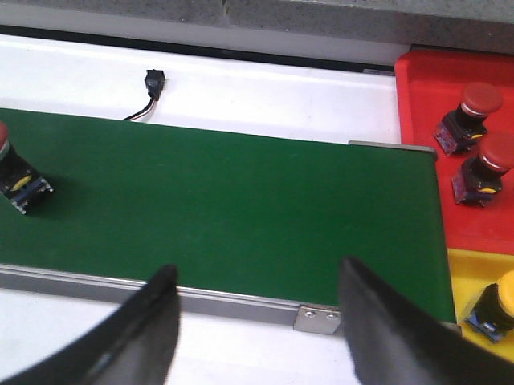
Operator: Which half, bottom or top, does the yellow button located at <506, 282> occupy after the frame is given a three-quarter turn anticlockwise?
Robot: bottom
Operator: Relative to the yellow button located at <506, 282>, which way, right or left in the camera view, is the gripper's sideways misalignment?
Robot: left
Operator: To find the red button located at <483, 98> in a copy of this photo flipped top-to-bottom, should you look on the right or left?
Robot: right
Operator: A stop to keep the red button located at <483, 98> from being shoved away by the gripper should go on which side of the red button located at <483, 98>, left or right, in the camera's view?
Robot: right
